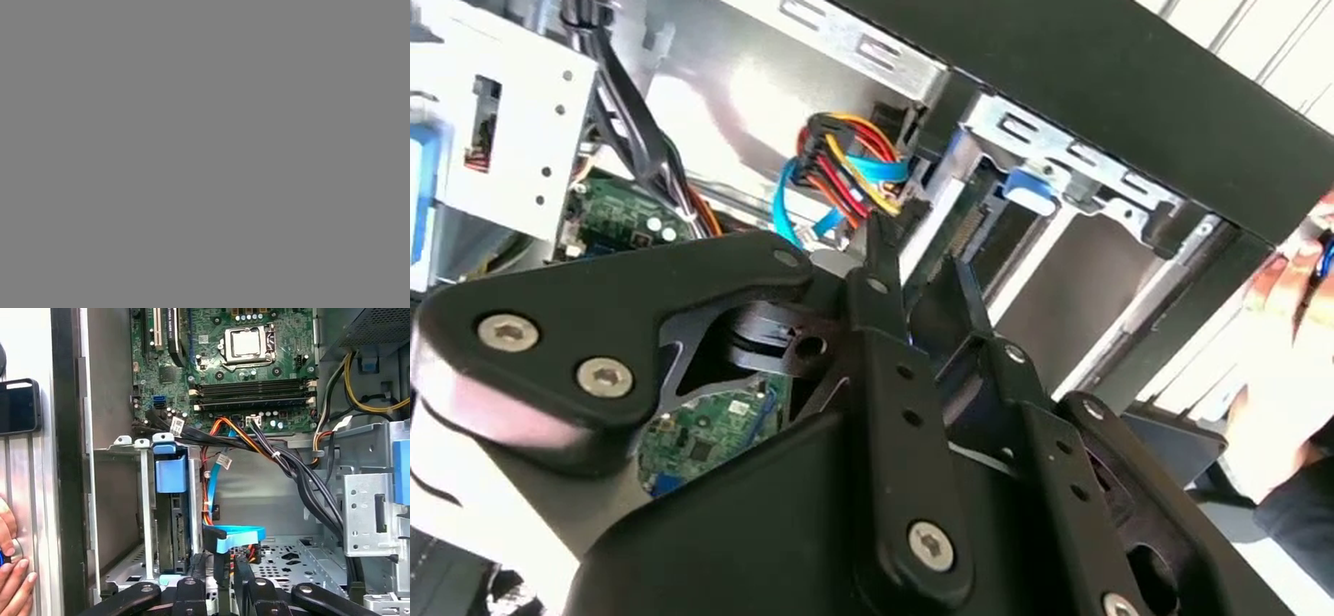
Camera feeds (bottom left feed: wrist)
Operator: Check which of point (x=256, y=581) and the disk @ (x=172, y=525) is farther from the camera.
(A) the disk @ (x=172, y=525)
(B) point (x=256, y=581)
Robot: A
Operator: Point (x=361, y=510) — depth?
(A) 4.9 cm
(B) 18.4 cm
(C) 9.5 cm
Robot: B
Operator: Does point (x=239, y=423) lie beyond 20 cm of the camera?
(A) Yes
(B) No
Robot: A
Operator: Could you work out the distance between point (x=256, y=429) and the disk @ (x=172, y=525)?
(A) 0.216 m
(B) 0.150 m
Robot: B
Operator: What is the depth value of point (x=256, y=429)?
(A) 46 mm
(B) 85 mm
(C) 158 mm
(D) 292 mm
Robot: D
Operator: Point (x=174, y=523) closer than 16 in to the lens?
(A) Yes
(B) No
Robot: A
